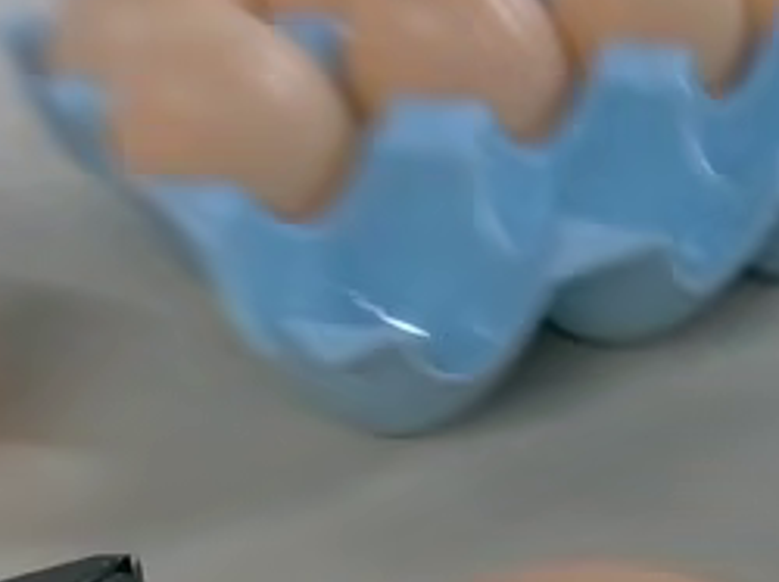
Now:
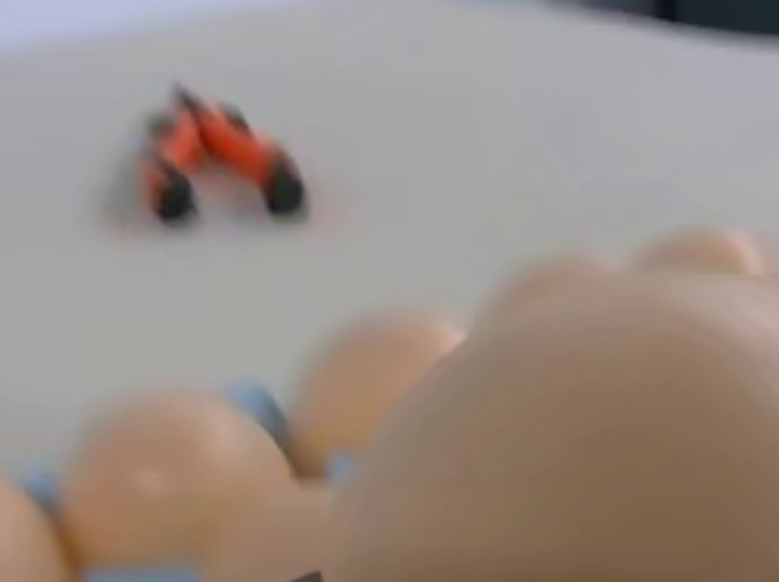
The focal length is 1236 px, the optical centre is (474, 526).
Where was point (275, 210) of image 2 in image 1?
out of view
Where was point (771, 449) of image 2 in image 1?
moved
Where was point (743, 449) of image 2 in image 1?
moved
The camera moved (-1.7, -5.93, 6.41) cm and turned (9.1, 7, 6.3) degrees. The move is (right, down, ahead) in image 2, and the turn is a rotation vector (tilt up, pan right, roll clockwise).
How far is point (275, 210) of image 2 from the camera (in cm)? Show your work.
Same point in image 1: out of view, so can't triangulate
Depth by eye ≈ 41.0 cm
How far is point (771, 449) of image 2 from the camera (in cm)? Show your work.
Same point in image 1: it moved, so can't triangulate
Depth by eye ≈ 7.7 cm
